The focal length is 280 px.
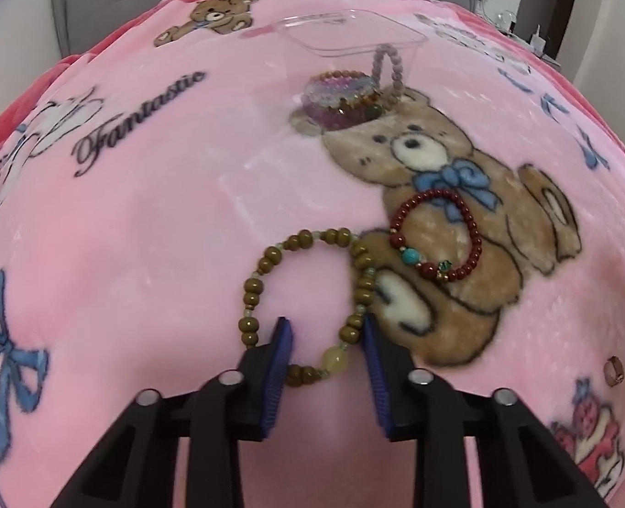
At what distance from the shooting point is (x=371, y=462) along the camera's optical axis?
0.087m

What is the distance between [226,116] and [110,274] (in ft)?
0.486

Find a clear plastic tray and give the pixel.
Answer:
(348, 33)

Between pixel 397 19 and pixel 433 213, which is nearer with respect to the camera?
pixel 433 213

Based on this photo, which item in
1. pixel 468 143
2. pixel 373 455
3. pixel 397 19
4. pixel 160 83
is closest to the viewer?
pixel 373 455

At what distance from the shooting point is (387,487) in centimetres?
8.1

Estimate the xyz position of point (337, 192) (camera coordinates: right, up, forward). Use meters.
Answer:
(0.014, 0.035, 0.158)

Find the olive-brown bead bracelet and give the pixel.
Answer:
[309,301]

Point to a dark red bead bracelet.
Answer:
[435,234]

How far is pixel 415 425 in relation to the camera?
0.201 ft

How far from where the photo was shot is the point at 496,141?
0.605 feet

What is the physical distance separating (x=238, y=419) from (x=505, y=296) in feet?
0.443

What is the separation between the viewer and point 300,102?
21.3 cm

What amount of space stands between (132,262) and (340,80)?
179mm

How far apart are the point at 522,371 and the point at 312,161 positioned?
172 mm

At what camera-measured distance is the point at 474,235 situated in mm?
139

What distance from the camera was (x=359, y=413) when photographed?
9.8cm

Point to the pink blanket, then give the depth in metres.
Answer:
[150, 234], 0.146 metres

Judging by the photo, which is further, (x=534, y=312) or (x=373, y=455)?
(x=534, y=312)

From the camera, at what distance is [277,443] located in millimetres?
93

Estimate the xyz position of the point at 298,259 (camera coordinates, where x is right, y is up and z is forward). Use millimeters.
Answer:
(-7, -3, 134)
